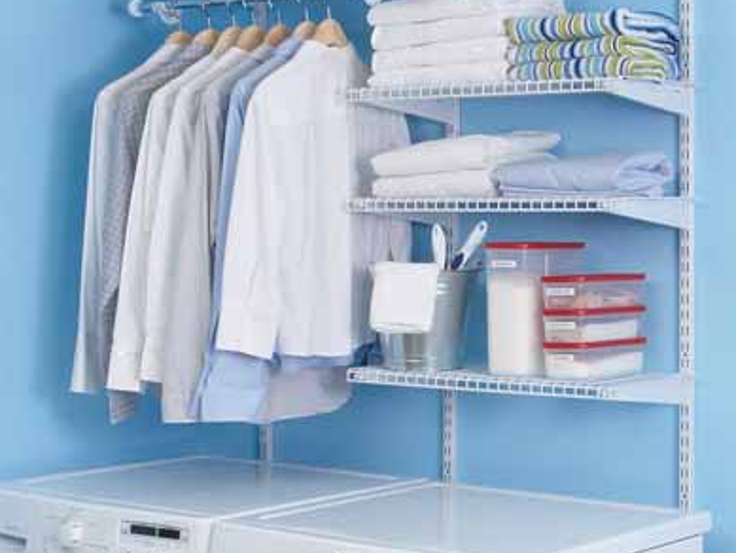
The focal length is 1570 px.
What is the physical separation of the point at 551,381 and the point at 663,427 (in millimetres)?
355

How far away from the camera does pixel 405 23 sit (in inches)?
122

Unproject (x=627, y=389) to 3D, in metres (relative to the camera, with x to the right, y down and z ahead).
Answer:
(0.46, 0.20, 2.83)

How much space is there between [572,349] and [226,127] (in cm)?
82

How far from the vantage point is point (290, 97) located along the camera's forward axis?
309 cm

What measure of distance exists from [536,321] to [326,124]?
589 millimetres

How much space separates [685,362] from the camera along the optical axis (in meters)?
3.05

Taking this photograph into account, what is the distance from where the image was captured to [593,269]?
10.4 feet

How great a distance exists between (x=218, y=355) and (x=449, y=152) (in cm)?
59

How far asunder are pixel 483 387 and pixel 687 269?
1.51 ft

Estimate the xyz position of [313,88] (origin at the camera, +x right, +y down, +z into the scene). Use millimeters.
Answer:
(-109, -375, 3139)

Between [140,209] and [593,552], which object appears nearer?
[593,552]

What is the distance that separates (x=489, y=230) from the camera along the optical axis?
3.34 m

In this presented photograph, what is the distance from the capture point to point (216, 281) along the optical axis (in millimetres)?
3047

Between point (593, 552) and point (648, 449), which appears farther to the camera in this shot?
point (648, 449)

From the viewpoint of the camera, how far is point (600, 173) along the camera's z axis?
2.82 metres

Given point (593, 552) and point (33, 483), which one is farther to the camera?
point (33, 483)

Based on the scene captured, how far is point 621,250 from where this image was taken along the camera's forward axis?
124 inches

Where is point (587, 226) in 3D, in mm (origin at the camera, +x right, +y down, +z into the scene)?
(442, -101, 3180)

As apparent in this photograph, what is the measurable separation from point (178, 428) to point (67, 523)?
0.75m

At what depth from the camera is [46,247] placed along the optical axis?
3.41 meters
